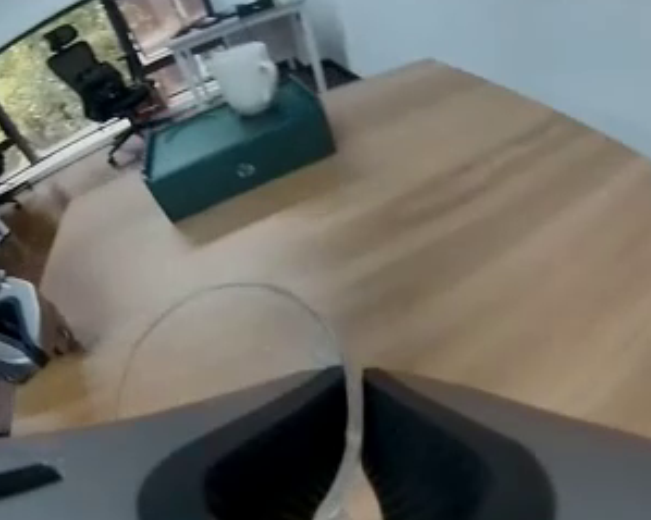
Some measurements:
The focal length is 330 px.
Question: camera to the spot at column 530, row 394 longer than camera to the spot at column 168, row 79? Reply YES or NO.
Answer: NO.

Question: How far is the spot at column 545, row 175 from where the picture was taken in millimeters? Roughly is fine. Reply in plain English.
Answer: The depth of the spot at column 545, row 175 is 326 mm.

Question: Depth-wise, which is further back, the spot at column 541, row 25 or the spot at column 53, row 362? Reply in plain English.
Answer: Of the spot at column 541, row 25 and the spot at column 53, row 362, the one farther from the camera is the spot at column 541, row 25.

Question: Compare the depth of the spot at column 284, row 55 and the spot at column 388, row 231. Which is farther? Reply in plain English.
Answer: Out of the spot at column 284, row 55 and the spot at column 388, row 231, the one further from the camera is the spot at column 284, row 55.

Question: The spot at column 541, row 25 and the spot at column 545, row 175: distance in millimeters? Roughly is fine. Reply in plain English.
Answer: A string stretched from the spot at column 541, row 25 to the spot at column 545, row 175 would measure 794 mm.

